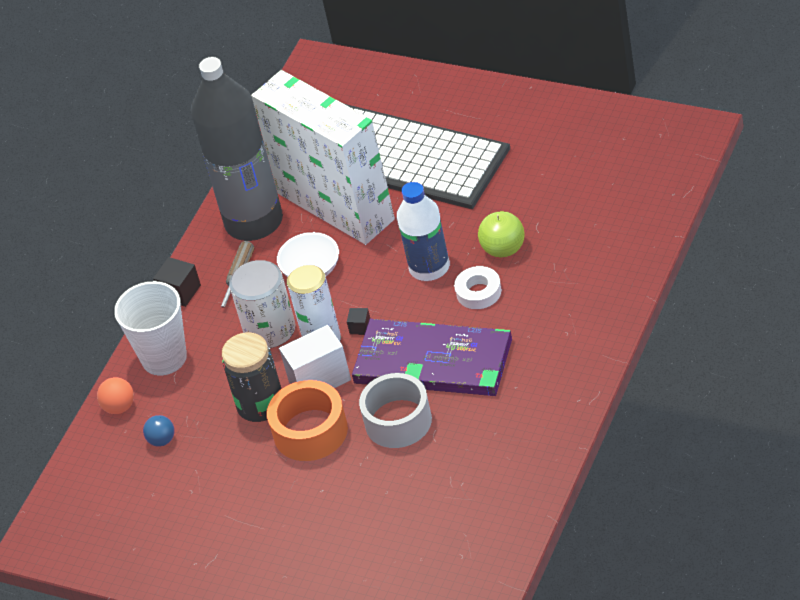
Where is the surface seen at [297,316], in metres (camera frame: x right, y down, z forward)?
(-0.141, 0.023, 3.911)

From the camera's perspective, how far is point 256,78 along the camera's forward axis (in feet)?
18.582

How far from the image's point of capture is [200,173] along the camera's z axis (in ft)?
18.067

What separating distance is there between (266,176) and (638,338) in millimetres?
593

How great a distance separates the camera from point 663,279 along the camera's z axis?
3949 mm

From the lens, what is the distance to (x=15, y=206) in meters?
5.526

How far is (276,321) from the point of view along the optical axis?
3939 mm

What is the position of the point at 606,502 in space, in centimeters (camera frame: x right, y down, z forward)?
(35.0, 34.3, 481.7)

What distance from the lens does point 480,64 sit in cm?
556.6

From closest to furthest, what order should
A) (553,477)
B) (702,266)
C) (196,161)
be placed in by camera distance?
(553,477) → (702,266) → (196,161)

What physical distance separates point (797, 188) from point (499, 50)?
0.668m

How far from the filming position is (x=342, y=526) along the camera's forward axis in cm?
374.6

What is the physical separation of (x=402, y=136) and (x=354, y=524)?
70.4 cm

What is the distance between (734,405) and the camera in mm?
4915

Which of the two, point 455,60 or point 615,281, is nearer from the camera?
point 615,281

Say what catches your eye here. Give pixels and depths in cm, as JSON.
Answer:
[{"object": "ball", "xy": [115, 395], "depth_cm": 390.3}, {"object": "can", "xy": [312, 300], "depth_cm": 387.0}]

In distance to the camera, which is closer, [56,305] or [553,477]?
[553,477]

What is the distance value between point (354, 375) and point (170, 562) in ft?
1.217
